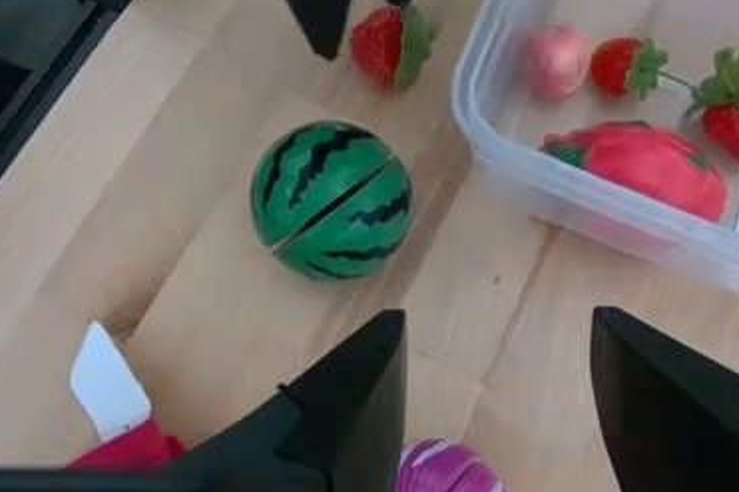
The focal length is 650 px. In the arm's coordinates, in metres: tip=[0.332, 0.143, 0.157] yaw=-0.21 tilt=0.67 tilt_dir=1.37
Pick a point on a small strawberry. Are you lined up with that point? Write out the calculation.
Small strawberry: at (395, 34)
Where the gripper would land if lowered vertically: (462, 391)
Error right in the picture: about -0.029 m
Error up in the picture: about 0.148 m
Picture right, in the arm's axes = (cos(yaw), sin(yaw)) = (cos(-0.21), sin(-0.21)) = (0.978, -0.208)
Picture up, in the arm's axes = (-sin(yaw), cos(yaw)) = (0.208, 0.978)
Move = error right * picture right + error up * picture up = -0.029 * (0.978, -0.208) + 0.148 * (0.208, 0.978) = (0.002, 0.151) m
New position = tip + move = (0.332, 0.143) + (0.002, 0.151) = (0.334, 0.294) m
Length of the move = sqrt(0.002^2 + 0.151^2) = 0.151 m
Lined up (within 0.02 m)? 0.151 >= 0.02, so no
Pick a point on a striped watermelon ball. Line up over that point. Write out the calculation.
Striped watermelon ball: at (333, 180)
Where the gripper would land if lowered vertically: (462, 391)
Error right in the picture: about -0.046 m
Error up in the picture: about 0.067 m
Picture right, in the arm's axes = (cos(yaw), sin(yaw)) = (cos(-0.21), sin(-0.21)) = (0.978, -0.208)
Picture up, in the arm's axes = (-sin(yaw), cos(yaw)) = (0.208, 0.978)
Move = error right * picture right + error up * picture up = -0.046 * (0.978, -0.208) + 0.067 * (0.208, 0.978) = (-0.031, 0.075) m
New position = tip + move = (0.332, 0.143) + (-0.031, 0.075) = (0.301, 0.218) m
Length of the move = sqrt((-0.031)^2 + 0.075^2) = 0.081 m
Already lined up (within 0.02 m)? 0.081 >= 0.02, so no
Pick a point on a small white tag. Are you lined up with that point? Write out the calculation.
Small white tag: at (106, 389)
Where the gripper would land if lowered vertically: (462, 391)
Error right in the picture: about -0.138 m
Error up in the picture: about -0.002 m
Picture right, in the arm's axes = (cos(yaw), sin(yaw)) = (cos(-0.21), sin(-0.21)) = (0.978, -0.208)
Picture up, in the arm's axes = (-sin(yaw), cos(yaw)) = (0.208, 0.978)
Move = error right * picture right + error up * picture up = -0.138 * (0.978, -0.208) + (-0.002) * (0.208, 0.978) = (-0.135, 0.027) m
New position = tip + move = (0.332, 0.143) + (-0.135, 0.027) = (0.197, 0.170) m
Length of the move = sqrt((-0.135)^2 + 0.027^2) = 0.138 m
Lined up (within 0.02 m)? 0.138 >= 0.02, so no
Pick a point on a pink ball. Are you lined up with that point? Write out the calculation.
Pink ball: at (558, 44)
Where the gripper would land if lowered vertically: (462, 391)
Error right in the picture: about 0.043 m
Error up in the picture: about 0.145 m
Picture right, in the arm's axes = (cos(yaw), sin(yaw)) = (cos(-0.21), sin(-0.21)) = (0.978, -0.208)
Picture up, in the arm's axes = (-sin(yaw), cos(yaw)) = (0.208, 0.978)
Move = error right * picture right + error up * picture up = 0.043 * (0.978, -0.208) + 0.145 * (0.208, 0.978) = (0.072, 0.133) m
New position = tip + move = (0.332, 0.143) + (0.072, 0.133) = (0.404, 0.276) m
Length of the move = sqrt(0.072^2 + 0.133^2) = 0.151 m
Lined up (within 0.02 m)? 0.151 >= 0.02, so no
